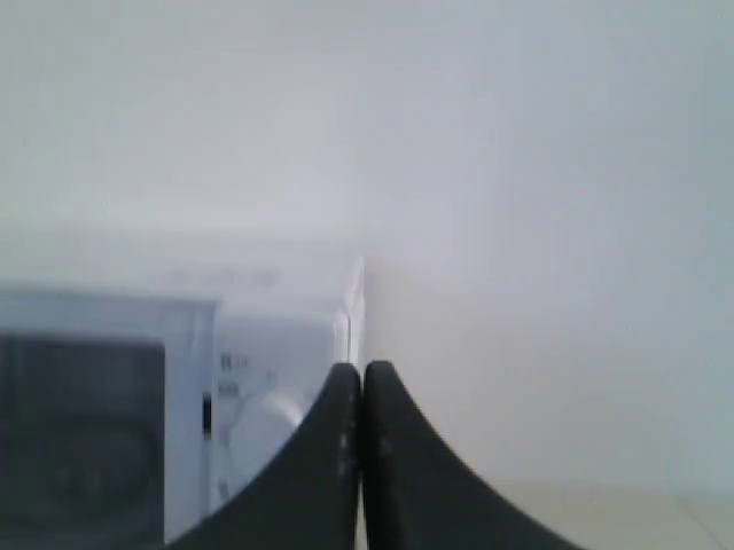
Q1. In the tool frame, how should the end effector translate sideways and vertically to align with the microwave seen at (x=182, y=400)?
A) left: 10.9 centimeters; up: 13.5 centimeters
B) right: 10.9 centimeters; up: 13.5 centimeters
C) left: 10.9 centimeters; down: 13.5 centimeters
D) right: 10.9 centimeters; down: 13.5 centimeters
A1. C) left: 10.9 centimeters; down: 13.5 centimeters

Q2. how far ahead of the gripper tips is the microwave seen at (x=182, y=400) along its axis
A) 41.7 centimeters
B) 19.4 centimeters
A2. B) 19.4 centimeters

